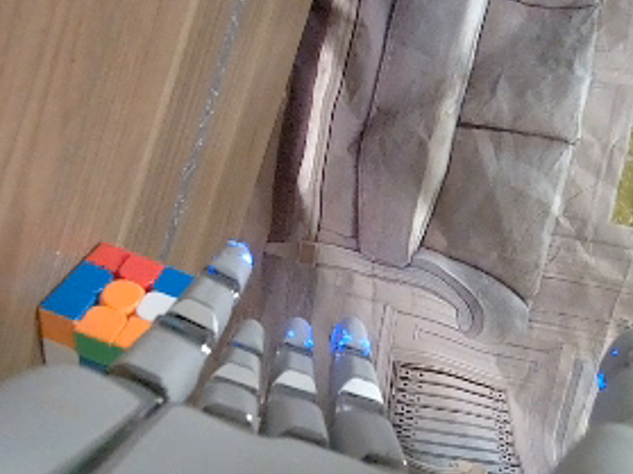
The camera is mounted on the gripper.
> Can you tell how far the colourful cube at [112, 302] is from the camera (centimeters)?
about 25.2 cm
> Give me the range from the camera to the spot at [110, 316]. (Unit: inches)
about 9.7 in
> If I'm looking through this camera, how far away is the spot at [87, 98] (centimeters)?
about 23.7 cm
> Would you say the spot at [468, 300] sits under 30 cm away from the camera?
no
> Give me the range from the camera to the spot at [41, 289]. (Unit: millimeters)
about 241 mm
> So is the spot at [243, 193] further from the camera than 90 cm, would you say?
no
